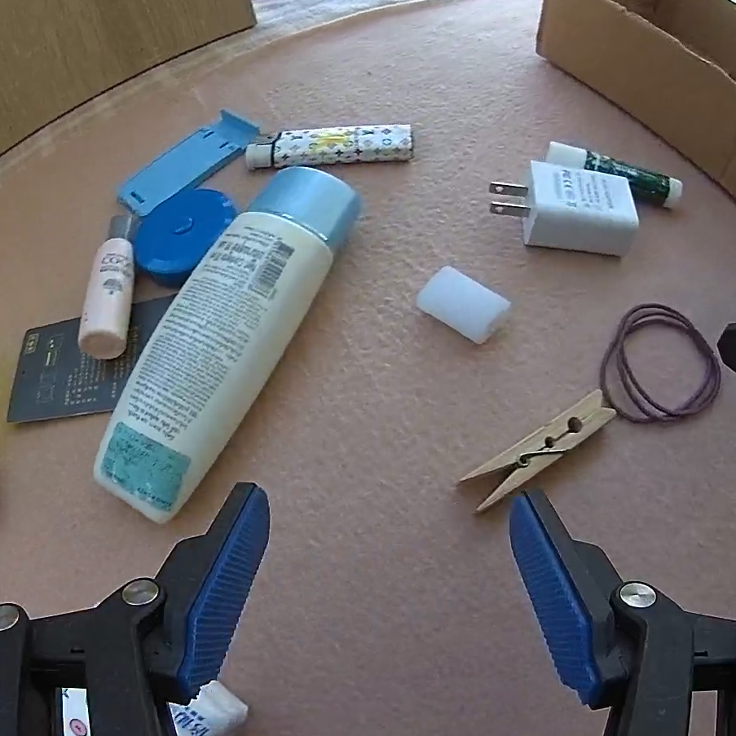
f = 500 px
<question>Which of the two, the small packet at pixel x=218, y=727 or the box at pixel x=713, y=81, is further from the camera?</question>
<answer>The box</answer>
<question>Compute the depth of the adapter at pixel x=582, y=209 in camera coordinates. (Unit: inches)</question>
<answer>About 7.4 in</answer>
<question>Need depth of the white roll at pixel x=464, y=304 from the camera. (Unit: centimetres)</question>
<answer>About 18.1 cm</answer>
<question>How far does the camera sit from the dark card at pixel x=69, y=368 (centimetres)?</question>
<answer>About 18.4 cm</answer>
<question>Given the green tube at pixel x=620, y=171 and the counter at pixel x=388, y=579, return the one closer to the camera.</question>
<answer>The counter</answer>
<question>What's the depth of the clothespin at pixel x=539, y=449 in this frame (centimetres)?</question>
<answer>About 16.6 cm</answer>
